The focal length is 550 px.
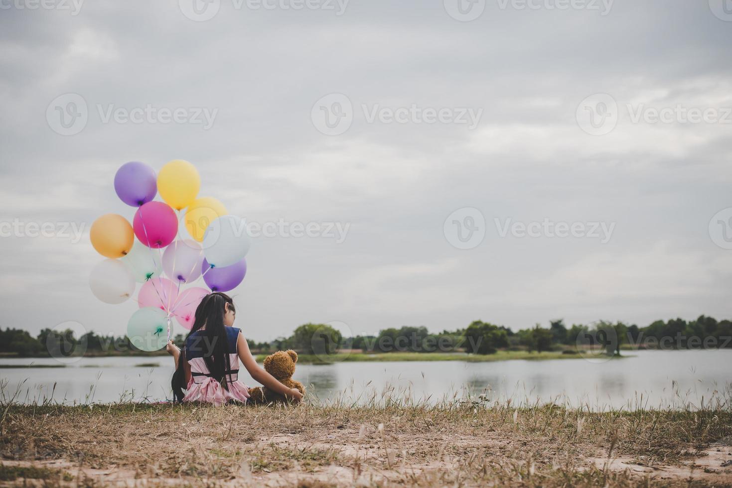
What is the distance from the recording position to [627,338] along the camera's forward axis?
71688mm

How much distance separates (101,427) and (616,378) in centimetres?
2336

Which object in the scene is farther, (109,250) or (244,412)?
(109,250)

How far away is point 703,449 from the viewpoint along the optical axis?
4.71m

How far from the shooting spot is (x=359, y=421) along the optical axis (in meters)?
5.24

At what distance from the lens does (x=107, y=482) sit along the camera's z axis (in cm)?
308

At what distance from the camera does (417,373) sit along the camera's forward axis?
27.0 meters

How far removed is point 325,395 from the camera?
14.4 metres

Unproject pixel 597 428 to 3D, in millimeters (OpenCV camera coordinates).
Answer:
(2227, 1783, 5297)

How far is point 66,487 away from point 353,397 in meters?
4.09

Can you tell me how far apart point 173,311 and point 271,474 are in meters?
4.99

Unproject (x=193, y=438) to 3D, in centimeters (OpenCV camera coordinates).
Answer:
(-136, 154, 435)

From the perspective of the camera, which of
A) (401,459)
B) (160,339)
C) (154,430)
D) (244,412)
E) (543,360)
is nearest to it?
(401,459)

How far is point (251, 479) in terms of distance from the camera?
10.4ft

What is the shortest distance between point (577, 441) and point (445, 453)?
1.36 meters

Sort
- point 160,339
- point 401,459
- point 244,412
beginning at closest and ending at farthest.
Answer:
point 401,459, point 244,412, point 160,339

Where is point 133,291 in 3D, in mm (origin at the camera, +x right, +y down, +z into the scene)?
(-3398, 689, 8047)

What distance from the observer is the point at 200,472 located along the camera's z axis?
3367mm

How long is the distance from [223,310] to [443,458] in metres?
3.54

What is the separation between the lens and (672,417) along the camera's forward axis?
6.43 metres

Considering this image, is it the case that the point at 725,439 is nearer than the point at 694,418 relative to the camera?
Yes

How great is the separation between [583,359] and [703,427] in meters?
57.6

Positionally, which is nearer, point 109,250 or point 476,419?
point 476,419
